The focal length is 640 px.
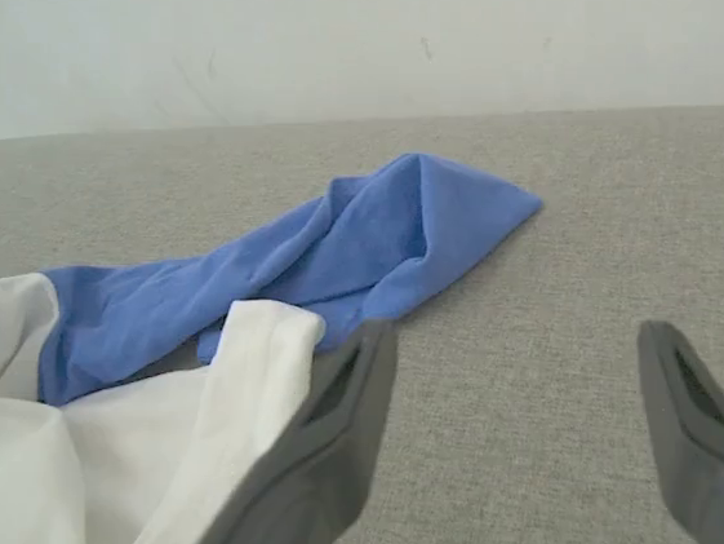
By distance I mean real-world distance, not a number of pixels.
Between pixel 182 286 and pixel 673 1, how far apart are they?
0.395 metres

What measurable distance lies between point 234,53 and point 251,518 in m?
0.631

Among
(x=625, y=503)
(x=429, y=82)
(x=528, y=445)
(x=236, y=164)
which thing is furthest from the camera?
(x=429, y=82)

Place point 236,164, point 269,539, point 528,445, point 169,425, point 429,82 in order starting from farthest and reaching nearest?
point 429,82, point 236,164, point 169,425, point 528,445, point 269,539

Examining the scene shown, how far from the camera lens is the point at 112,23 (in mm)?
687

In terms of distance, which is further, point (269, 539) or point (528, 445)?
point (528, 445)

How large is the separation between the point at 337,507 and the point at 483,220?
210mm

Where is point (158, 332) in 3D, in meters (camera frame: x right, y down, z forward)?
(-0.080, 0.024, 0.284)

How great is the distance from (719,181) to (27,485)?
12.12 inches

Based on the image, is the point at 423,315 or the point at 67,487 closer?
the point at 67,487

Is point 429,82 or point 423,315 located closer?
point 423,315

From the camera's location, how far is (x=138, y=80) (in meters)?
0.728

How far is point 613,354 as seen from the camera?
0.739 ft

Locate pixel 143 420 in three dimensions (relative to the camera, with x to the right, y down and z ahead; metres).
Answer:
(-0.080, 0.056, 0.268)

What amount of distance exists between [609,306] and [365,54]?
0.415m

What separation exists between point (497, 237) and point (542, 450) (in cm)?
11.1

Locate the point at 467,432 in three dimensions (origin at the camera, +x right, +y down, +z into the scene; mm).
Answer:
(36, 56, 221)

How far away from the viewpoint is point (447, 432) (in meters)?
0.224

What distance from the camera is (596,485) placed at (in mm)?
192

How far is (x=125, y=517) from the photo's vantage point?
0.244 metres

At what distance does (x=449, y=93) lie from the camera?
1.891 ft

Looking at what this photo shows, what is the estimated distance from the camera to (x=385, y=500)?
0.214 meters

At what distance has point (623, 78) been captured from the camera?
0.493 metres
